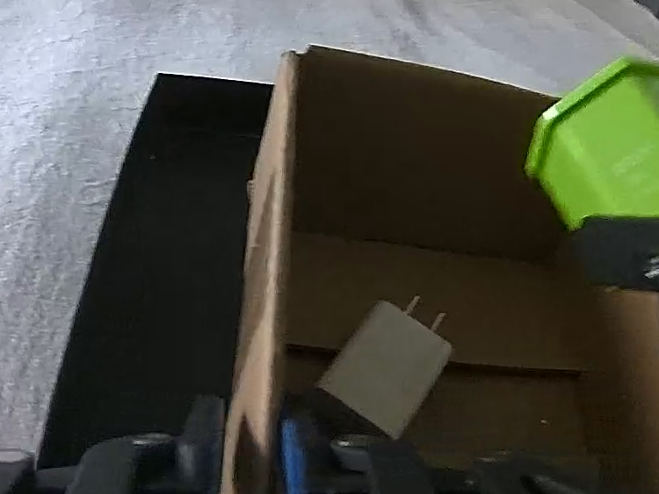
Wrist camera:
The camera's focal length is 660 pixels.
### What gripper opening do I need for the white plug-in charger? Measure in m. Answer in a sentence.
Width-wise, the white plug-in charger comes in at 0.033 metres.

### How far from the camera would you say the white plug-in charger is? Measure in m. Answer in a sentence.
The camera sees the white plug-in charger at a depth of 0.219 metres.

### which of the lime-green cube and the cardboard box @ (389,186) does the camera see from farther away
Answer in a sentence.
Between the lime-green cube and the cardboard box @ (389,186), the one lying at greater depth is the cardboard box.

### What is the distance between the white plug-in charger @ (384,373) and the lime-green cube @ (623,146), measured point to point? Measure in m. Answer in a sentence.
The vector from the white plug-in charger @ (384,373) to the lime-green cube @ (623,146) has a length of 0.113 metres.

